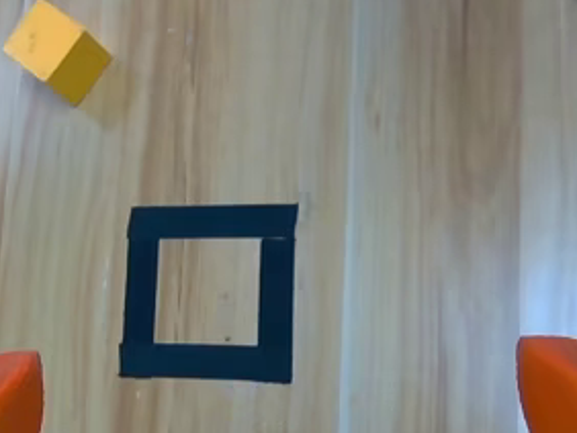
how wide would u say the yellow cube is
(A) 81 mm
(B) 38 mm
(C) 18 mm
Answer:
B
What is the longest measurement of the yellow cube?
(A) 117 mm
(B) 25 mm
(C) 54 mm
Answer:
C
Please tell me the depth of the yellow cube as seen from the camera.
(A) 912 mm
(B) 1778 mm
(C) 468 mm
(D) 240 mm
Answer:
C
